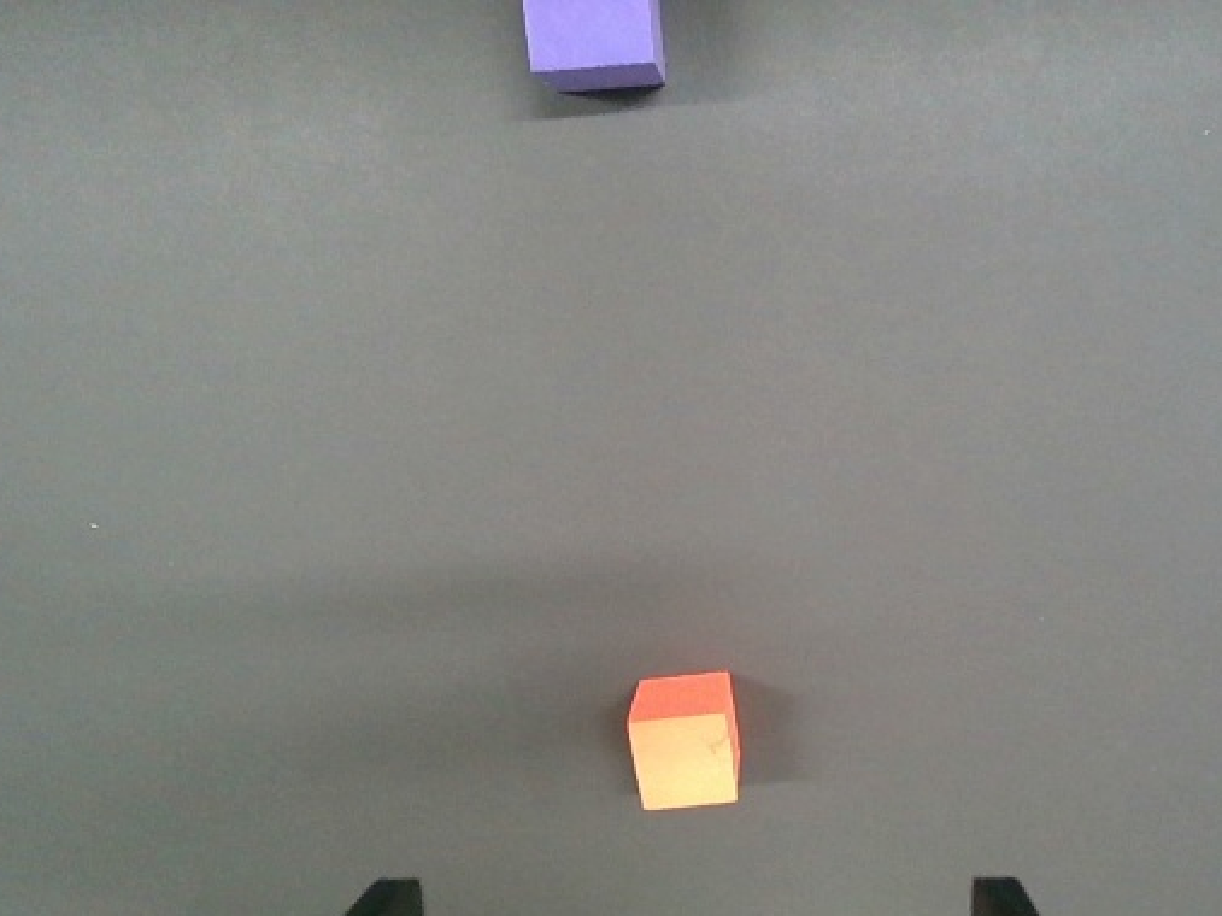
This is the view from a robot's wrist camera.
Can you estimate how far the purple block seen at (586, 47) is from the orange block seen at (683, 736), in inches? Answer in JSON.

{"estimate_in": 14.6}

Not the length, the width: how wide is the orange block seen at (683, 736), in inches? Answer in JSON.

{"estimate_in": 2.5}

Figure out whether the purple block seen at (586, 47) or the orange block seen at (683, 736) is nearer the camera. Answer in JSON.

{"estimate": "purple block"}

